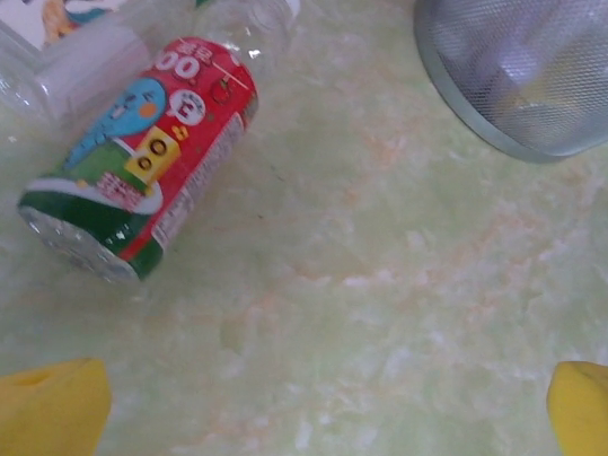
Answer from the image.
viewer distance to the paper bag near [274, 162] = no paper bag in view
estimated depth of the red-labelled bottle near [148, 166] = 19.1 cm
